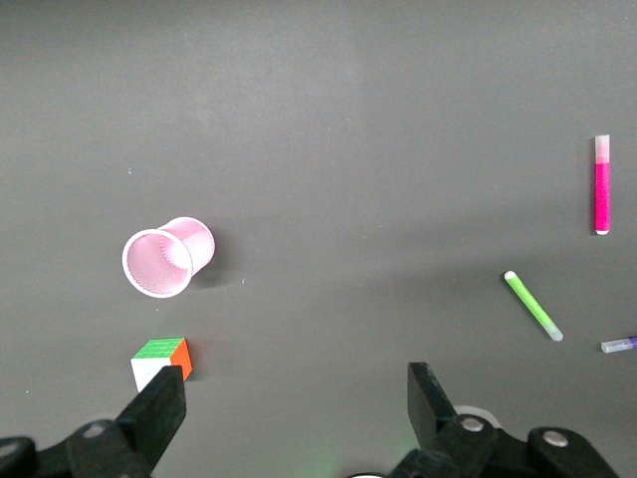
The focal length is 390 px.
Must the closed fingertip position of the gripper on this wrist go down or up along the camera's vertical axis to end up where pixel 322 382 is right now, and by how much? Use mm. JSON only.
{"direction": "down", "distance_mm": 161}

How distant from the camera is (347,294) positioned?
575 mm

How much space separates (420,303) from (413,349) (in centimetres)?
7.6

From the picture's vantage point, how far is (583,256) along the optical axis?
53.6 centimetres

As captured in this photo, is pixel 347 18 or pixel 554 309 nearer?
pixel 347 18

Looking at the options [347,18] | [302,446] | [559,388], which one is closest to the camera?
[347,18]

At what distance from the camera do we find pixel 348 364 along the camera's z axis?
0.606 metres

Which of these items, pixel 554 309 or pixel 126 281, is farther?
pixel 126 281

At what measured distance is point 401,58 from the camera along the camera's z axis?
48.9 cm

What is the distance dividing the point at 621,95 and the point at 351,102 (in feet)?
1.112

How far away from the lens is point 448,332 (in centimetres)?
57.9

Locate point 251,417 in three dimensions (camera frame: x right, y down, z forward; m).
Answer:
(-0.118, 0.292, 0.644)

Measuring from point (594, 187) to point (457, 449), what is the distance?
1.798 feet

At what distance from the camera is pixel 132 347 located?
0.626 meters

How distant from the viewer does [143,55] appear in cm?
51.0

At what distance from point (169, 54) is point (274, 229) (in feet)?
0.889

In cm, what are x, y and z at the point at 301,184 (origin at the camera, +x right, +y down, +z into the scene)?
(-2.9, -8.2, 53.9)

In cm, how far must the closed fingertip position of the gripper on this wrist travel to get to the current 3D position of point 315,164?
40.4

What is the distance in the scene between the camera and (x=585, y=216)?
522 millimetres

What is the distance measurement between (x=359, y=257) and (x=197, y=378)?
0.337 m

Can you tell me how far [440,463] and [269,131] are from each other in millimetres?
493

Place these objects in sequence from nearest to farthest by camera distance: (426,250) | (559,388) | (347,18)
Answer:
(347,18) < (426,250) < (559,388)

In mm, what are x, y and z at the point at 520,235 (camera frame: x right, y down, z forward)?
(277, -11, 535)

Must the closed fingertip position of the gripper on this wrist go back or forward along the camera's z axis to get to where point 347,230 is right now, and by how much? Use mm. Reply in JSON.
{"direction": "forward", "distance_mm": 387}

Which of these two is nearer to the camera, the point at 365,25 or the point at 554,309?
the point at 365,25

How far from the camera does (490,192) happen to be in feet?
1.718

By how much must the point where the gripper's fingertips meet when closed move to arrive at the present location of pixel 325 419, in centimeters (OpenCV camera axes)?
(1.8, 22.9, 47.1)
